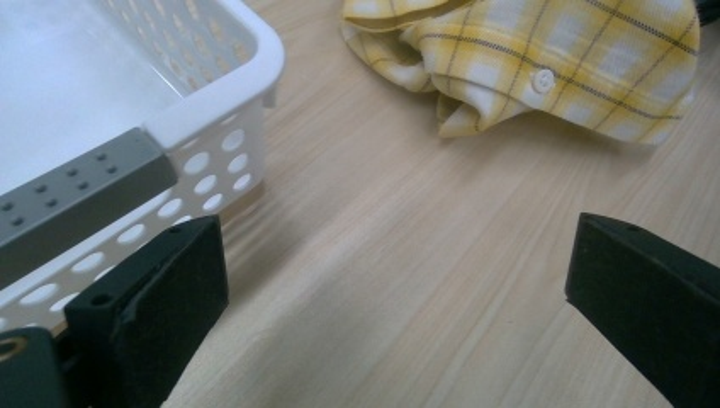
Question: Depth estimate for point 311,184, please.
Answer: 17.4 cm

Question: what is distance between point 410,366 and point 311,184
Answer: 8.9 cm

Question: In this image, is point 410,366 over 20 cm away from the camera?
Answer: no

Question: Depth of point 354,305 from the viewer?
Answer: 15.1 cm

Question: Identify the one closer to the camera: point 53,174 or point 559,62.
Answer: point 53,174

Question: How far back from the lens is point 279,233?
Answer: 16.0 cm

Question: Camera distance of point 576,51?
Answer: 16.2 cm

